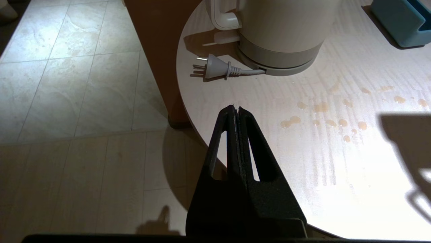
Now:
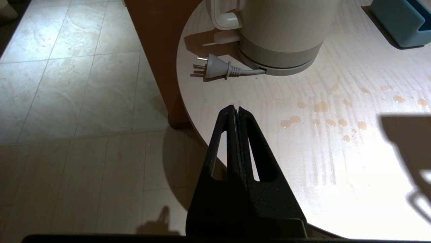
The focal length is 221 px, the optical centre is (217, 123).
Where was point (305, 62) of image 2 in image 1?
[305, 63]
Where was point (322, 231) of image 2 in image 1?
[321, 231]
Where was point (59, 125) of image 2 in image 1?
[58, 125]
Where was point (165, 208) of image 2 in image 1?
[165, 207]
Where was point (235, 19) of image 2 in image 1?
[235, 19]
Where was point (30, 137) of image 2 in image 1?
[30, 137]
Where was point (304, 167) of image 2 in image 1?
[304, 168]
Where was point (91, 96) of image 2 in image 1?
[91, 95]
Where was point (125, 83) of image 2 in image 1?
[125, 83]
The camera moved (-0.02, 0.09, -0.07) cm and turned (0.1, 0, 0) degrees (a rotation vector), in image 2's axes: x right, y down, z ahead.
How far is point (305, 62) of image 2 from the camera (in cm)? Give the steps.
Match in image 1: (305, 63)
Lens distortion: small
Corrected for the turn = (305, 63) rotated by (-0.1, 0, 0) degrees = (305, 63)
Shift in y = 63 - 62 = 1 px, too small to triangulate
Depth by eye ≈ 34.4 cm
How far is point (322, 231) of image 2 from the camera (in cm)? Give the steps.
Match in image 1: (321, 231)
Lens distortion: small
Corrected for the turn = (321, 231) rotated by (-0.1, 0, 0) degrees = (321, 231)
Shift in x = 321 - 322 = -1 px, too small to triangulate
Depth by eye ≈ 25.1 cm
